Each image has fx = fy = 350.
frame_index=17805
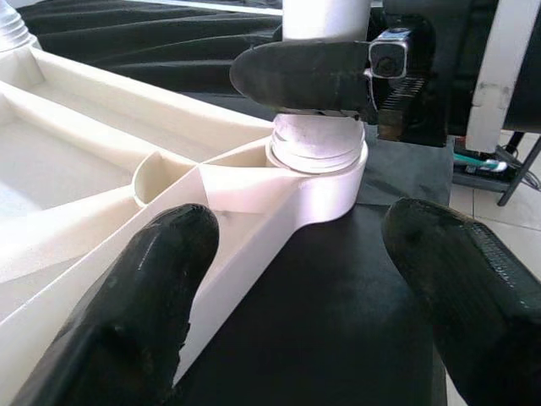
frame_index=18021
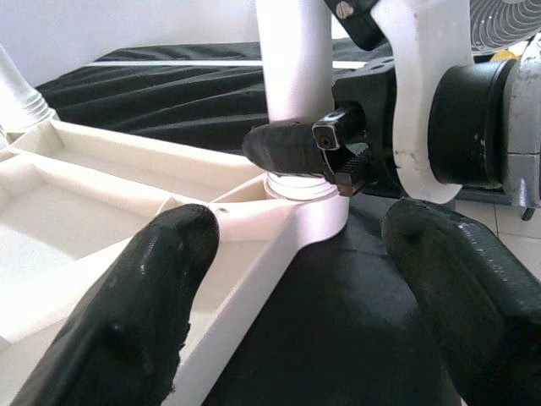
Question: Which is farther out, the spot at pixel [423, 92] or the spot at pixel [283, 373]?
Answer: The spot at pixel [283, 373]

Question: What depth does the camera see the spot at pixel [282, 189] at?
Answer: 0.216 metres

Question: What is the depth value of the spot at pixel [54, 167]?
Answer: 0.293 metres

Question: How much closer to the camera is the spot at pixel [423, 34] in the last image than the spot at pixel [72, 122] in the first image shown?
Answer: 0.140 metres

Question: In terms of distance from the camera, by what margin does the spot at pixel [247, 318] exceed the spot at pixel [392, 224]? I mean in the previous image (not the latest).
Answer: 0.070 metres

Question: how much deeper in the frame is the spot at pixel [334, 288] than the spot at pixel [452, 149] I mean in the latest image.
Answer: 0.082 metres

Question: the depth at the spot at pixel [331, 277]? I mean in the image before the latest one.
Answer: 0.184 metres

